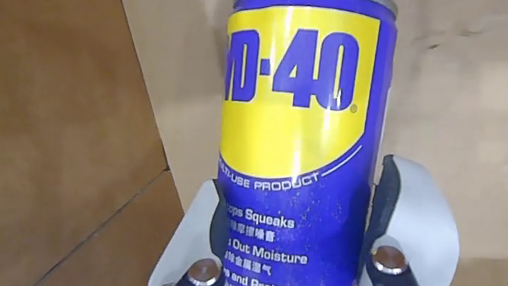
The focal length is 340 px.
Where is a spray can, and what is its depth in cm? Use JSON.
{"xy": [310, 35], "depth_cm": 9.7}
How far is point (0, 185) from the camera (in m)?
0.11
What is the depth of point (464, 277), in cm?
20.6
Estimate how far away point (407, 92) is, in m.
0.17
